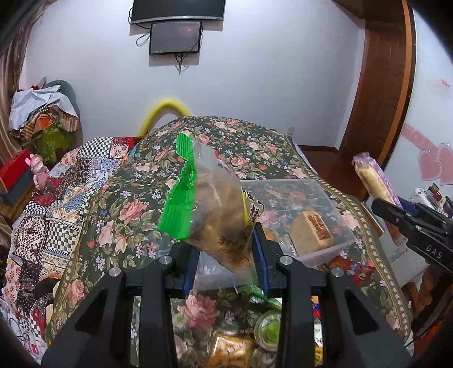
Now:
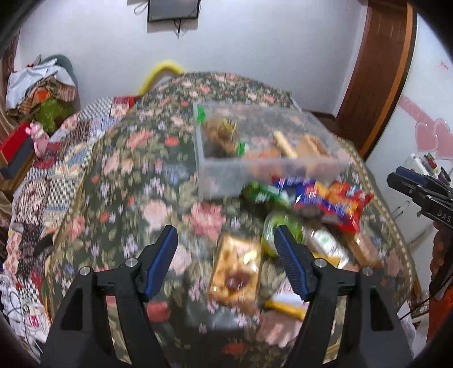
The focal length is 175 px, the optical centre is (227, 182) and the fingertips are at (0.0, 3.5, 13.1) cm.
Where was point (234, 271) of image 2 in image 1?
[225, 365]
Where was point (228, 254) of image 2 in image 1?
[220, 351]
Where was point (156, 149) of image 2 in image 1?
[150, 228]
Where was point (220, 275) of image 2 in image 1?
[213, 367]
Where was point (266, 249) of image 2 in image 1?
[257, 342]
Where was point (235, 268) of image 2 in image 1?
[226, 363]
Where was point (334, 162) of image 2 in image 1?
[336, 248]
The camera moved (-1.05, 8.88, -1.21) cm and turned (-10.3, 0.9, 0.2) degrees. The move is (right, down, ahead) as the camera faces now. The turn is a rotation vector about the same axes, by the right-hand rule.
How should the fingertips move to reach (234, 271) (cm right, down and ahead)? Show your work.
In image 1: (225, 365)
Lens distortion: too large to triangulate
Depth ≈ 15.3 cm
Right of the camera ≈ 0.7 cm
Down from the camera ≈ 8.6 cm
From the fingertips = (right, down, depth) - fingertips = (0.7, 8.6, 15.3) - (0.0, 3.5, 13.1) = (0.7, 5.1, 2.2) cm
Between the fingers? no
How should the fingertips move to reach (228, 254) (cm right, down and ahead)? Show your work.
In image 1: (220, 351)
Lens distortion: too large to triangulate
Depth ≈ 16.7 cm
Right of the camera ≈ 0.1 cm
Down from the camera ≈ 7.3 cm
From the fingertips = (right, down, depth) - fingertips = (0.1, 7.3, 16.7) - (0.0, 3.5, 13.1) = (0.1, 3.8, 3.6) cm
Between the fingers? no
